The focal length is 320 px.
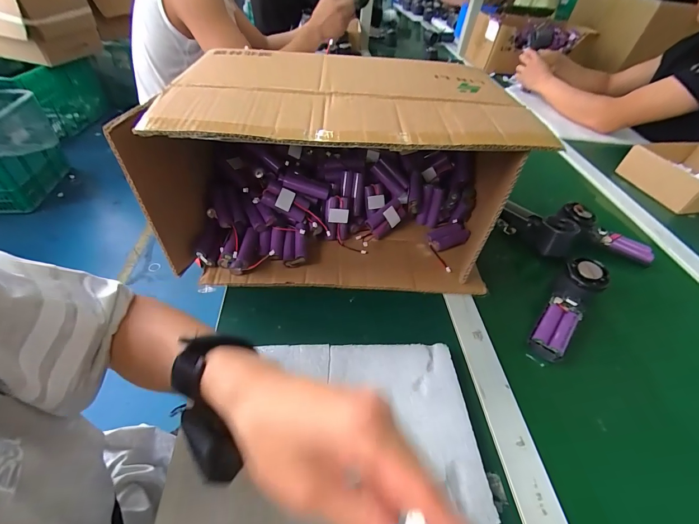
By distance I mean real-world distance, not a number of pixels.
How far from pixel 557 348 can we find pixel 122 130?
1.709ft

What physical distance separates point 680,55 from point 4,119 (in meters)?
2.539

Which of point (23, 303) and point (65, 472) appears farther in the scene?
point (65, 472)

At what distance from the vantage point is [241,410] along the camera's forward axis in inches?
7.24

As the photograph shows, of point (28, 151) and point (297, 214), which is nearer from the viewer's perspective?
point (297, 214)

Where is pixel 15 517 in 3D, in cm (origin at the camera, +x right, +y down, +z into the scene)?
(-20.0, 15.3, 19.3)

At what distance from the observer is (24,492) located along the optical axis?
203mm

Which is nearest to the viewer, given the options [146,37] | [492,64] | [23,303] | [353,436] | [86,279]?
[353,436]

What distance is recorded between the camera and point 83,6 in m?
1.928

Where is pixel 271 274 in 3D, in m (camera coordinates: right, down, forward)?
(-0.109, 0.017, 0.448)

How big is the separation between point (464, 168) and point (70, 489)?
588 mm

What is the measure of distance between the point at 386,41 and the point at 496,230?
1.372m

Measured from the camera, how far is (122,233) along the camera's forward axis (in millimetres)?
1659

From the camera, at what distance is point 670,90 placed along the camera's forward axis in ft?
2.630

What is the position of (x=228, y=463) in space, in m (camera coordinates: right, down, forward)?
(-0.082, 0.138, 0.219)

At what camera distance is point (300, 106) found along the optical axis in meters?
0.377

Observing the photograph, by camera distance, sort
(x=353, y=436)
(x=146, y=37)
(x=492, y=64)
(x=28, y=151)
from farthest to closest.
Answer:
(x=28, y=151), (x=492, y=64), (x=146, y=37), (x=353, y=436)

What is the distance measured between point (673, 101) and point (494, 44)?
631 mm

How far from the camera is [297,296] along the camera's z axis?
0.428 m

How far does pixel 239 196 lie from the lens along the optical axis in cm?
46.0

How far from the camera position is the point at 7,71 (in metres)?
1.804

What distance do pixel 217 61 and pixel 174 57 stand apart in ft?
1.682

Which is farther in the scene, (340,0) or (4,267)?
(340,0)
